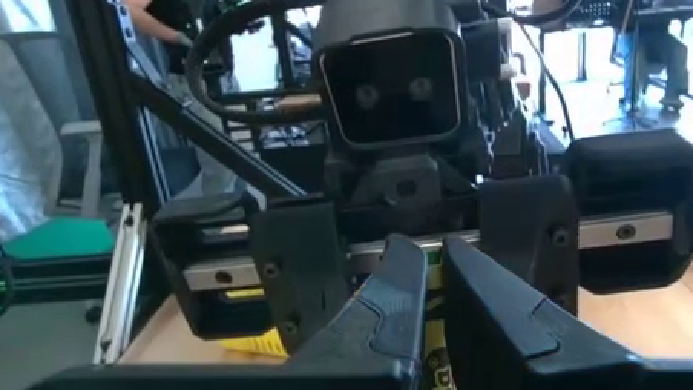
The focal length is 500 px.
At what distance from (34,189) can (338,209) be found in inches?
119.41

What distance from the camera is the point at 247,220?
17.4cm

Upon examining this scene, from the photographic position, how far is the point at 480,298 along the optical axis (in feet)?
0.246

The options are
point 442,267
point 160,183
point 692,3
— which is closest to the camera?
point 442,267

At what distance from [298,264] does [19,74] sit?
3192 millimetres

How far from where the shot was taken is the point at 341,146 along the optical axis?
17.4 centimetres

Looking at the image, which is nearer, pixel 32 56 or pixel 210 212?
pixel 210 212

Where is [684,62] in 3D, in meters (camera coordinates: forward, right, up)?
(3.123, 2.273, 0.892)

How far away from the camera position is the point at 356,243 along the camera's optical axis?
17.5 centimetres

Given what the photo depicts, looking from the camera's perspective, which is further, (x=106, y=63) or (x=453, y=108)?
(x=106, y=63)

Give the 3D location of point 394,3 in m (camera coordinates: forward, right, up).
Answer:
(0.160, 0.016, 0.062)

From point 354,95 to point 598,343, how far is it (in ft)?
0.390

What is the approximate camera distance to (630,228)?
15.5 centimetres

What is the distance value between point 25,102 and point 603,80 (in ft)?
11.621

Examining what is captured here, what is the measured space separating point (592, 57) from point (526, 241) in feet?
12.143

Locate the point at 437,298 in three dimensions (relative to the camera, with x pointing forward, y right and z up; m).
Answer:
(0.100, 0.018, -0.021)

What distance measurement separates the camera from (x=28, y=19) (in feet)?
9.359

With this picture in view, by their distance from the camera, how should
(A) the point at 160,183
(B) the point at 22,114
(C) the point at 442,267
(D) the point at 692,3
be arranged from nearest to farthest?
(C) the point at 442,267
(A) the point at 160,183
(B) the point at 22,114
(D) the point at 692,3

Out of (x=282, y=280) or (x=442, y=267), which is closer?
(x=442, y=267)

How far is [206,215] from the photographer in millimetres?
174

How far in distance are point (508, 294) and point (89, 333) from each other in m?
0.581

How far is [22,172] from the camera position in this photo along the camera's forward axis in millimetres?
2701

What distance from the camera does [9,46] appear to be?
107.48 inches
